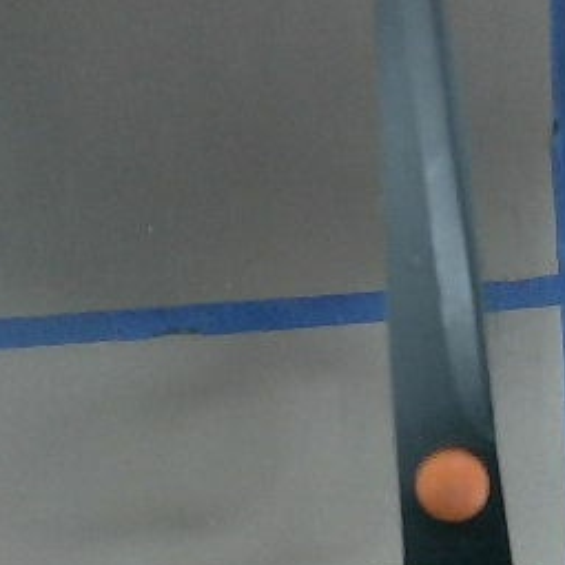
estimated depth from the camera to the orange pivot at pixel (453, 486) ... 5.6 inches
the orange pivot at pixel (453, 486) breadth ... 0.4 inches
